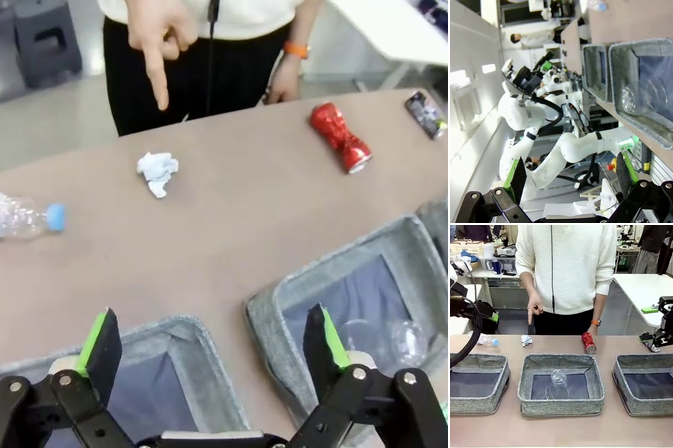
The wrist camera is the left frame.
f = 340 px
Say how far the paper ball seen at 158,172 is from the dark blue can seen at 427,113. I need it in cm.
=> 63.7 centimetres
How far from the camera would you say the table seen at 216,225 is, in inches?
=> 17.9 inches
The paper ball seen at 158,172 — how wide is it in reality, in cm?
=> 4.7 centimetres
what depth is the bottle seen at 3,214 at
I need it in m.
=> 0.366 metres
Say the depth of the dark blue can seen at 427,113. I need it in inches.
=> 24.1 inches
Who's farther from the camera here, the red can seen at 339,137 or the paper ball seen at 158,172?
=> the red can
